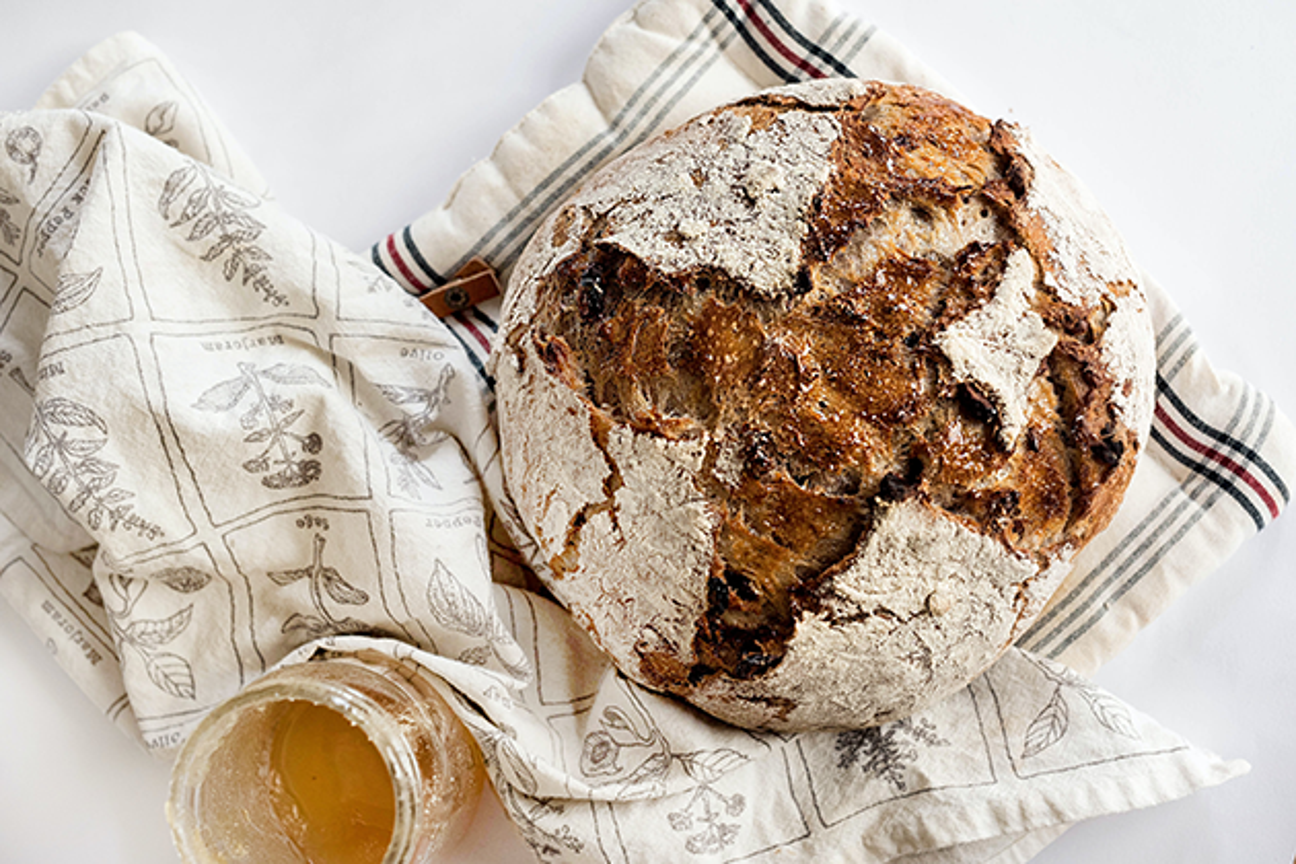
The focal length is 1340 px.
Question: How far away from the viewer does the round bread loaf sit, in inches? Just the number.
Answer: 17.5

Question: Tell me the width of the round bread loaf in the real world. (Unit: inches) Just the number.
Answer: 8.9

